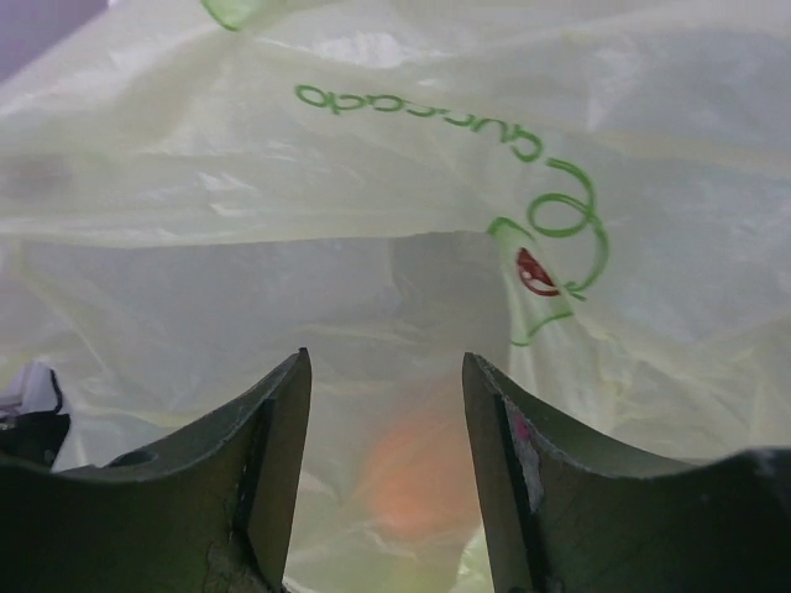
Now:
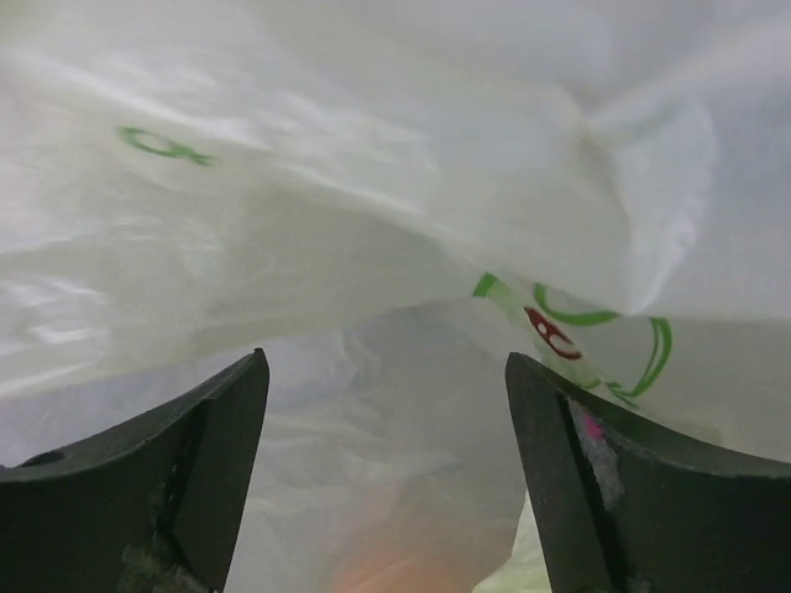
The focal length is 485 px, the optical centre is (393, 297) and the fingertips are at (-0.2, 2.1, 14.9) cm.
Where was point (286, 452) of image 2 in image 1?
[344, 350]
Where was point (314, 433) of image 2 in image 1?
[366, 338]
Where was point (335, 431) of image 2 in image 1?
[383, 338]
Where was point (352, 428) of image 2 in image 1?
[397, 337]
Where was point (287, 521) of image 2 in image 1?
[344, 401]
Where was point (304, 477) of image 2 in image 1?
[358, 370]
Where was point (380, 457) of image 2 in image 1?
[418, 355]
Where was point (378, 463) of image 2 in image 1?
[417, 359]
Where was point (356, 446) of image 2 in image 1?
[399, 348]
